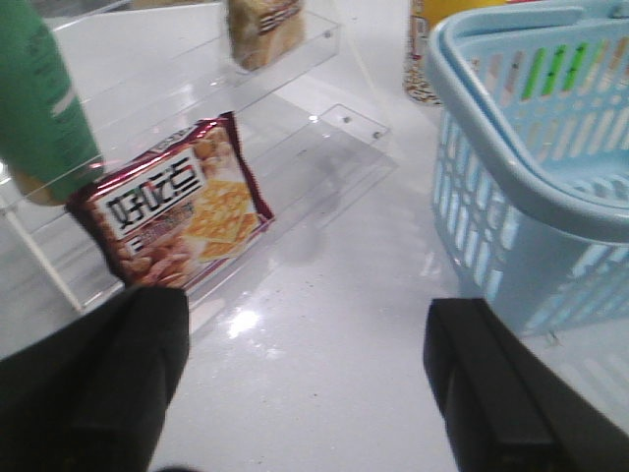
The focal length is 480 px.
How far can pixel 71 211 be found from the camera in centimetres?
34.1

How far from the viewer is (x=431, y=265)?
447 mm

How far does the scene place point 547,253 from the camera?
293 millimetres

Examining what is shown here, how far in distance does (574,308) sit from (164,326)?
0.35 meters

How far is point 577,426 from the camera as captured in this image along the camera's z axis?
0.07m

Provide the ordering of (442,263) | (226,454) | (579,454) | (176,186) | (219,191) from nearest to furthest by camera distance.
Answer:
(579,454) → (226,454) → (176,186) → (219,191) → (442,263)

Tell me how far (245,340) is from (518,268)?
0.718 feet

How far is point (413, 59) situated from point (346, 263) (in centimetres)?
28.2

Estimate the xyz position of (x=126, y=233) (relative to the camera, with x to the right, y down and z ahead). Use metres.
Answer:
(-0.140, 0.014, 0.359)

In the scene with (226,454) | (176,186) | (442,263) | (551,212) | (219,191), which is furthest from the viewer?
(442,263)

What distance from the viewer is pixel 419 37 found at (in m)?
0.56

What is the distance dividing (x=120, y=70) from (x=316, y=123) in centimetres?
30.8

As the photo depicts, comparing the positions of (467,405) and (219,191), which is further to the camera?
(219,191)

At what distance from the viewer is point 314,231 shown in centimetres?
47.9

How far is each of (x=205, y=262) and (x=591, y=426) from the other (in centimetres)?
37.3

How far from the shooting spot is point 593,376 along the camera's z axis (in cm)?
37.1

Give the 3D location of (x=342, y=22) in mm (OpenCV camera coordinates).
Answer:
(43, -306, 772)

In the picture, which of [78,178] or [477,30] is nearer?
[78,178]

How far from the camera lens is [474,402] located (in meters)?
0.08

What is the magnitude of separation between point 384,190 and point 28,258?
0.36 m

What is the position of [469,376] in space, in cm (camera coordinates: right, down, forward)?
(2.6, 2.8, 8.3)

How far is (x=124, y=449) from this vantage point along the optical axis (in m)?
0.07

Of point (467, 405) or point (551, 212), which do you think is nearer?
point (467, 405)
